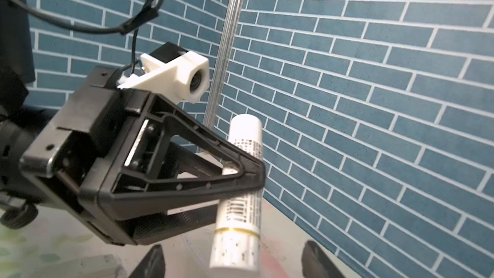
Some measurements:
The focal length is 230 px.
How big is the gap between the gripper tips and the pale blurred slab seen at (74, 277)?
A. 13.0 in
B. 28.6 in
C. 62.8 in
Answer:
A.
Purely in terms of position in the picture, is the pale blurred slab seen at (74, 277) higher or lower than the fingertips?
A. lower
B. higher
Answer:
A.
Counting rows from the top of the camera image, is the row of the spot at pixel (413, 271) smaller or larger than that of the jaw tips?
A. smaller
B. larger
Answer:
B.
